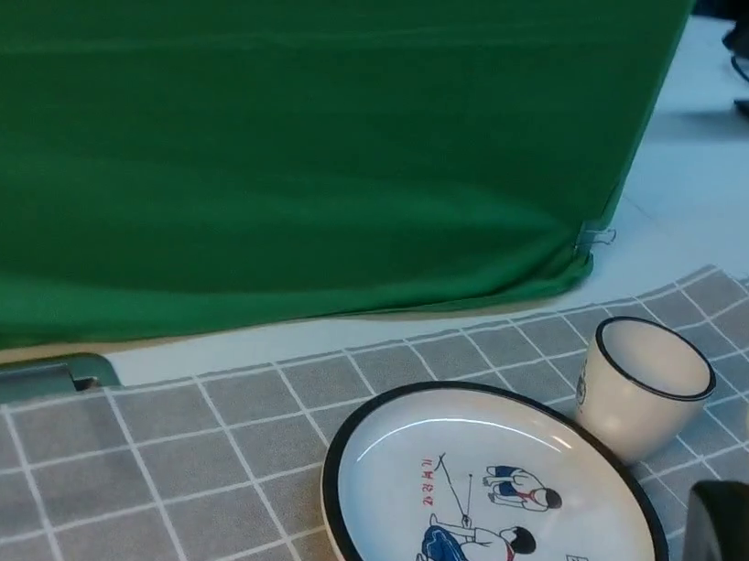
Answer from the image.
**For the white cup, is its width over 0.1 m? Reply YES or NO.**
NO

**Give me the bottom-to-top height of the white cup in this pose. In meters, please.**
around 0.078 m

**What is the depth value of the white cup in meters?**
around 0.515 m

